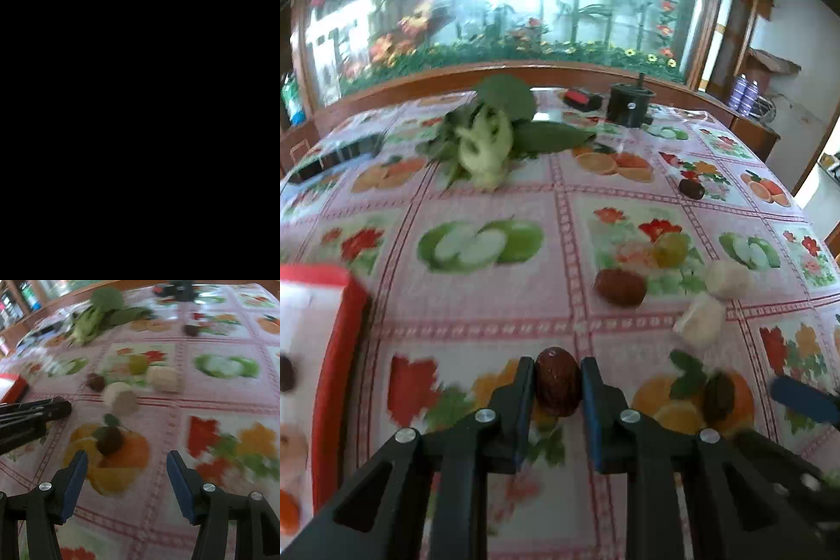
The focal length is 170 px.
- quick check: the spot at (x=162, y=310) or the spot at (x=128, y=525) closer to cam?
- The spot at (x=128, y=525).
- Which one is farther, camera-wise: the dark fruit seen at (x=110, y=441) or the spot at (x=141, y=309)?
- The spot at (x=141, y=309).
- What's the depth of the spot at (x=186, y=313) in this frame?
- Around 0.28 meters.
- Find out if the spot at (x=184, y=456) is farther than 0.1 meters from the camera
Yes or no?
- Yes.
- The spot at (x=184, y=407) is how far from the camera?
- Around 0.16 meters.
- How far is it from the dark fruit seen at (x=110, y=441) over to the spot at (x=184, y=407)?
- Around 0.08 meters.
